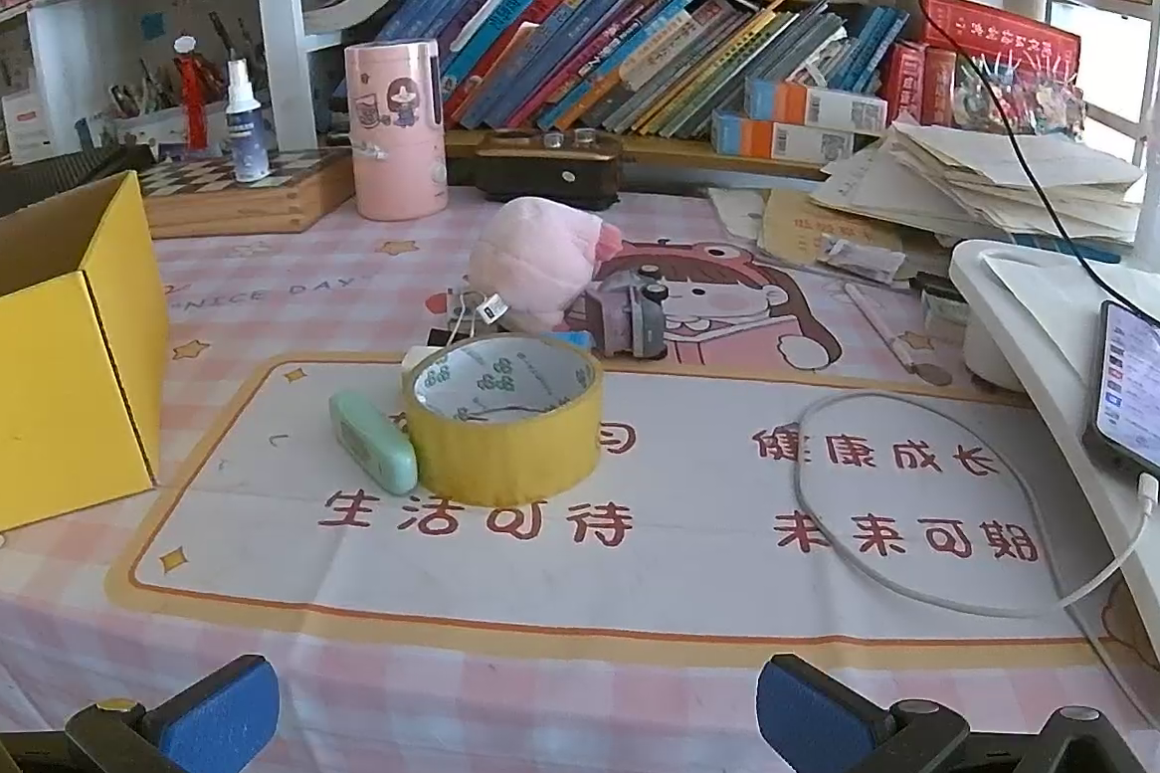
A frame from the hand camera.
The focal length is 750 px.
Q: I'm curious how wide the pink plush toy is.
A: 2.7 inches.
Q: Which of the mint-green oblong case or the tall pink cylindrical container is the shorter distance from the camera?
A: The mint-green oblong case.
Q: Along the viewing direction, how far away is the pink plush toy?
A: 15.6 inches.
